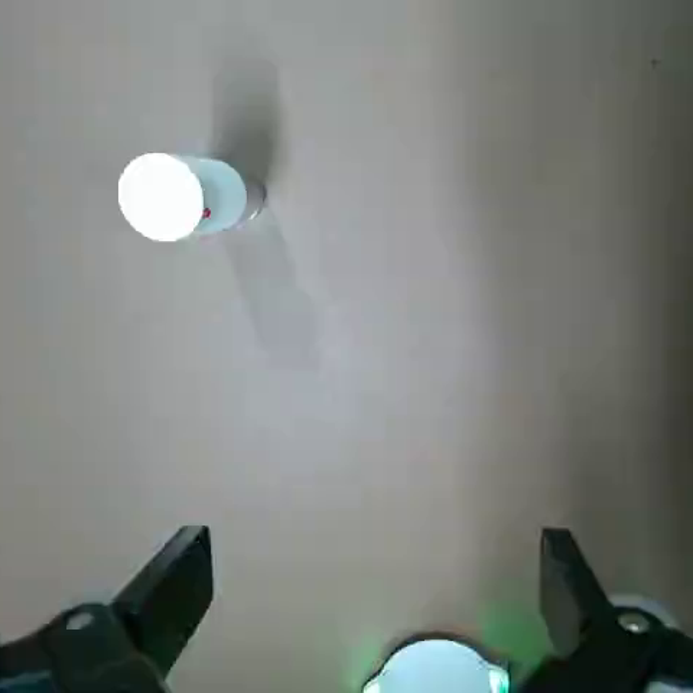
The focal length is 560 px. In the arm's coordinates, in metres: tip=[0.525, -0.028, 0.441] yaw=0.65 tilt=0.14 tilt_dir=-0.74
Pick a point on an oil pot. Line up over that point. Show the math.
Oil pot: pixel (162, 198)
Spot straight below the gripper: (398, 293)
Gap right in the picture ≈ -0.160 m
Gap up in the picture ≈ 0.095 m
Picture right, in the arm's axes = (cos(yaw), sin(yaw)) = (cos(0.65), sin(0.65)) = (0.796, 0.605)
Picture up, in the arm's axes = (-sin(yaw), cos(yaw)) = (-0.605, 0.796)
Move = gap right * picture right + gap up * picture up = -0.160 * (0.796, 0.605) + 0.095 * (-0.605, 0.796) = (-0.185, -0.021) m
Goal = tip + move = (0.525, -0.028) + (-0.185, -0.021) = (0.340, -0.049) m
Distance to move = sqrt((-0.185)^2 + (-0.021)^2) = 0.186 m
Lined up before moving (within 0.02 m)? 0.186 >= 0.02, so no
